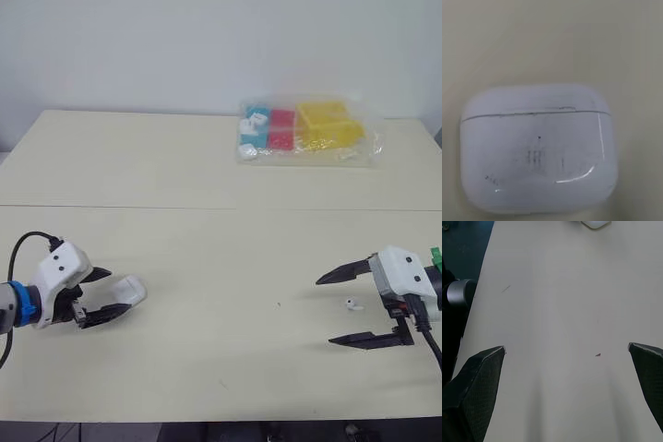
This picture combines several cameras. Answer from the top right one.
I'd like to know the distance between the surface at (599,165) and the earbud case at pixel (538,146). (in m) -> 0.018
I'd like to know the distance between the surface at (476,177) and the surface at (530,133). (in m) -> 0.020
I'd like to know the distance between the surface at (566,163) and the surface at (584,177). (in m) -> 0.006
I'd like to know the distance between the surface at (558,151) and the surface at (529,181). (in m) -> 0.012
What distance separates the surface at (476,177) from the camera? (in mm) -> 101
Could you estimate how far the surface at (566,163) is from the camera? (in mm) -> 104
